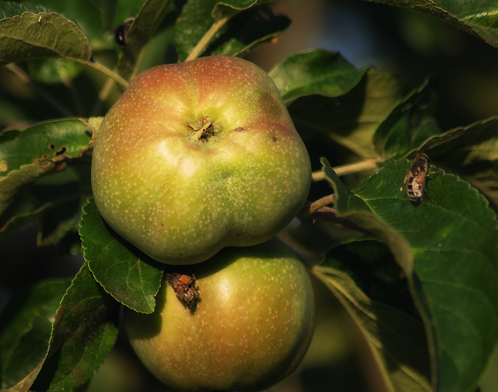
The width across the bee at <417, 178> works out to 0.007 metres.
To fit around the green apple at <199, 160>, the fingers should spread 0.062 metres.
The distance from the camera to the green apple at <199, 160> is 0.214 metres.
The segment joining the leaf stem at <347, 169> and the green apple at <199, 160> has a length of 0.077 metres.
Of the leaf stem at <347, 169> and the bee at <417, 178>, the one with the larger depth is the leaf stem.
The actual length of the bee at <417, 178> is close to 0.015 metres.
